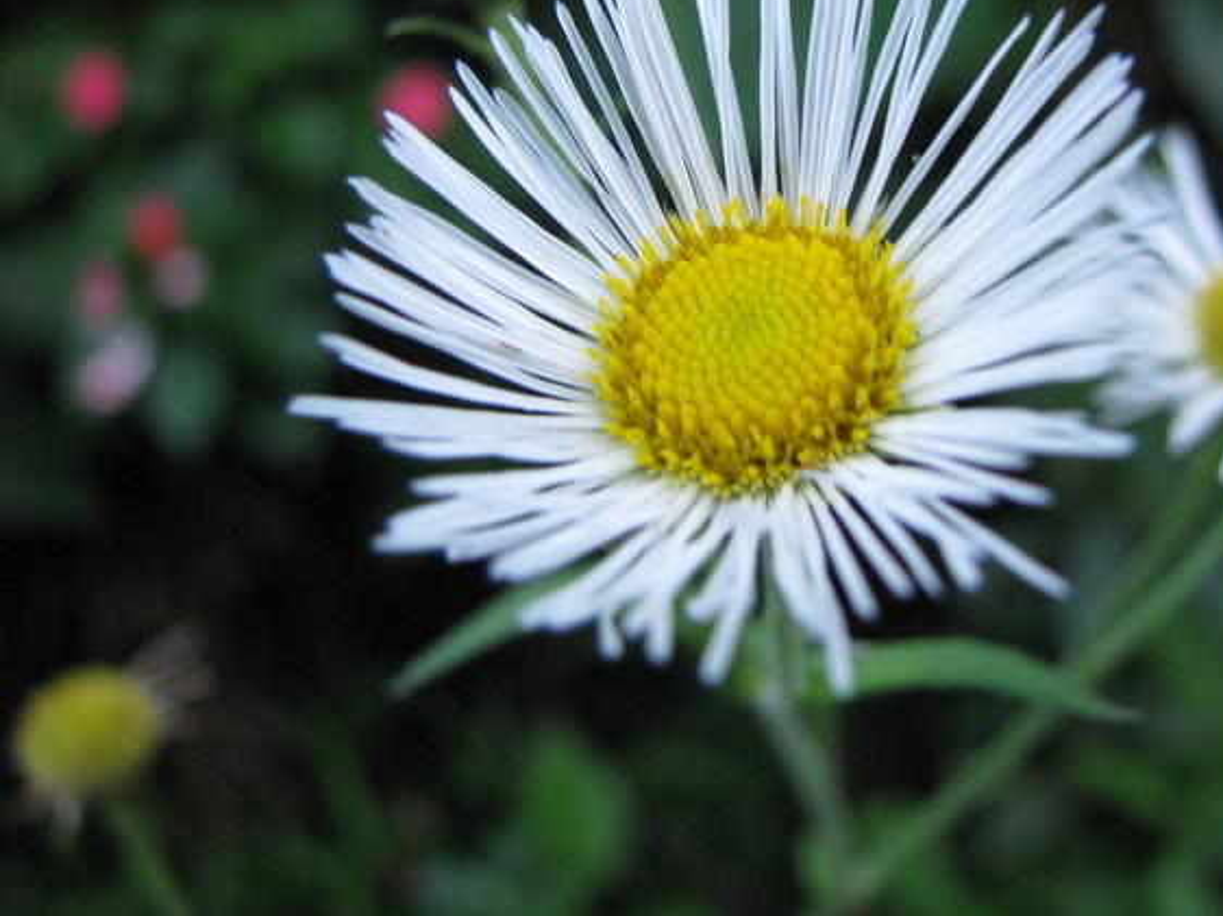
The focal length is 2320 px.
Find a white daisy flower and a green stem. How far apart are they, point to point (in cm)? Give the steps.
White daisy flower: at (745, 307), depth ≈ 5.8 cm
Green stem: at (1043, 716), depth ≈ 6.7 cm
Gap across the image ≈ 1.5 cm
Depth gap = 6.7 − 5.8 = 0.9 cm
Distance = √(gap across the image² + depth gap²) = √(1.5² + 0.9²) = 1.7 cm
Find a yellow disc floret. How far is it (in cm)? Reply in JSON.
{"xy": [754, 347], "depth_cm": 5.7}
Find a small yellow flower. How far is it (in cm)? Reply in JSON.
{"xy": [105, 723], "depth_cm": 7.6}
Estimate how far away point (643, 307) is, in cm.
6.0
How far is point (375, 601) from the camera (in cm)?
9.9
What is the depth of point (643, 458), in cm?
5.7
